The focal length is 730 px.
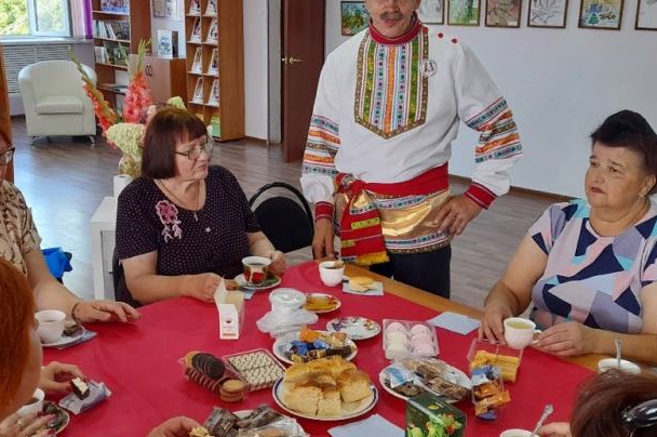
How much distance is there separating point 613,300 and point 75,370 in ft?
4.92

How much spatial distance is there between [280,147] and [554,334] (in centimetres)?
740

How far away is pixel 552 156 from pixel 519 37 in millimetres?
1118

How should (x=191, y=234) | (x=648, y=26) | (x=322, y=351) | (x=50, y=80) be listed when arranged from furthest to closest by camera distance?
(x=50, y=80) → (x=648, y=26) → (x=191, y=234) → (x=322, y=351)

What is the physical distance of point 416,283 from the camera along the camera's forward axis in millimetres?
2750

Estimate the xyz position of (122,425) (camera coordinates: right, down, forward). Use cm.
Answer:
(-45, 45, 155)

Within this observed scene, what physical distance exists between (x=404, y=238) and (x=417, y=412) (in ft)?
4.38

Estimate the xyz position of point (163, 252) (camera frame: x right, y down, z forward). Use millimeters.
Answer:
(-571, 118, 2517)

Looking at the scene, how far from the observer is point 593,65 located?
6.39 meters

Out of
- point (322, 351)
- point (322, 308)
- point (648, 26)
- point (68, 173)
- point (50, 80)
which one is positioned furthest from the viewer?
point (50, 80)

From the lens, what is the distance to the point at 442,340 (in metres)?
2.01

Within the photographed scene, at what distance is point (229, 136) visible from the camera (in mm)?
9469

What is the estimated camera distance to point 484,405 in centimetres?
160

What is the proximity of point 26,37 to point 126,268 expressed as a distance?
9.43 meters

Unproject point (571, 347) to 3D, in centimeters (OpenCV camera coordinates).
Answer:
(62, 33, 190)

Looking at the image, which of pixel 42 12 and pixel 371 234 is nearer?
pixel 371 234

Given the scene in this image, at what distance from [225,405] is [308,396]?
192mm

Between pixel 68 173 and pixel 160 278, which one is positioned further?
pixel 68 173

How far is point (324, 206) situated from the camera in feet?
9.21

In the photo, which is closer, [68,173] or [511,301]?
[511,301]

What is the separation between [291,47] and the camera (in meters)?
7.96

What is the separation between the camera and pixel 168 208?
8.25ft

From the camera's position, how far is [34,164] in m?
8.02
